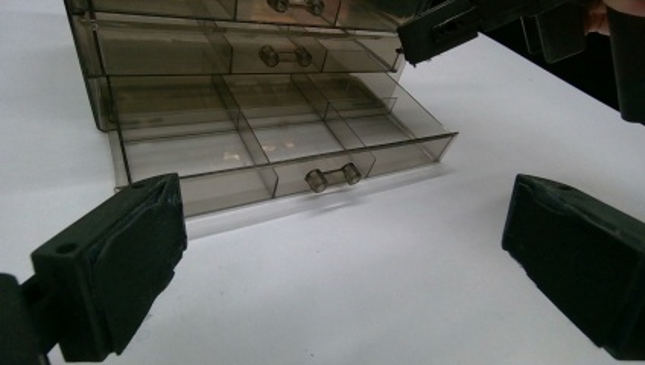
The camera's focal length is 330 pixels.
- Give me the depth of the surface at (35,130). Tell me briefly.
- Roughly 0.186 metres from the viewpoint.
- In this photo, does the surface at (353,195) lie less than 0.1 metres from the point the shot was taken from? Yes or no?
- no
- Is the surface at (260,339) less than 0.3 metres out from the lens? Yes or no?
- yes
